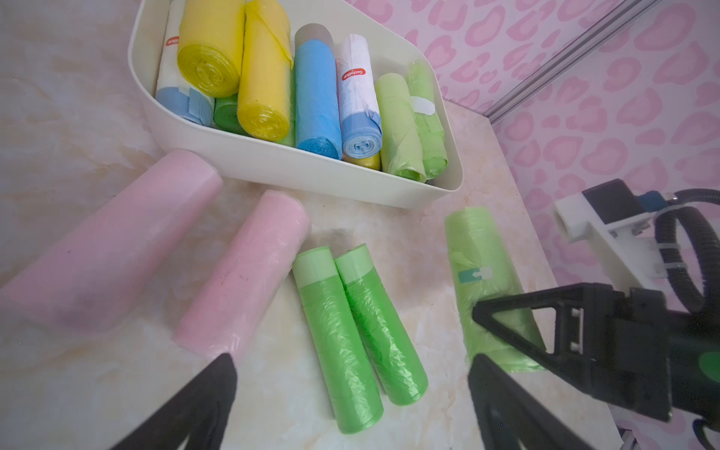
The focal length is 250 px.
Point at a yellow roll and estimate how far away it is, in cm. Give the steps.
Position in the image: (263, 97)
Opposite edges: (242, 69), (290, 70)
Apparent size = √((290 - 242)² + (70 - 69)²) = 48 px
True size ≈ 4.3 cm
Depth = focal length · true size / apparent size = 250 · 4.3 / 48 = 22.4 cm
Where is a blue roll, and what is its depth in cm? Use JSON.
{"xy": [318, 138], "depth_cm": 22.7}
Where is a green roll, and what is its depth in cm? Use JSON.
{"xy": [386, 339], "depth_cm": 24.0}
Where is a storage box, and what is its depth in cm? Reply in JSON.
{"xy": [246, 158], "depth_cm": 21.4}
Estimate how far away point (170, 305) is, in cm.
19.6
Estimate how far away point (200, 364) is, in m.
0.19
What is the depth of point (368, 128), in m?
0.26
